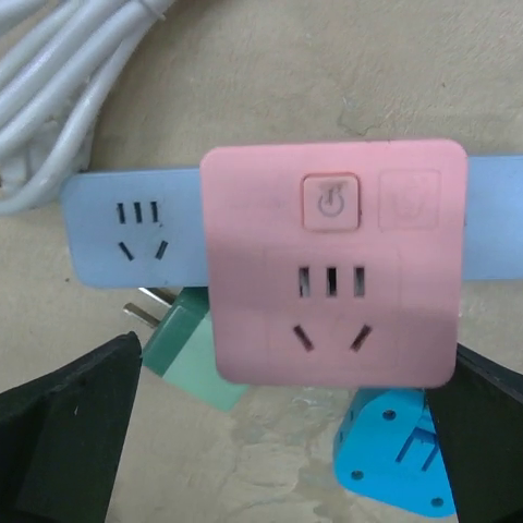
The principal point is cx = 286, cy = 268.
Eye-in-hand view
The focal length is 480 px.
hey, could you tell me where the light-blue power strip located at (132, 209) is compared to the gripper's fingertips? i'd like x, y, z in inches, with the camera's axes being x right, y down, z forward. (-2.1, -1.9, 0.9)
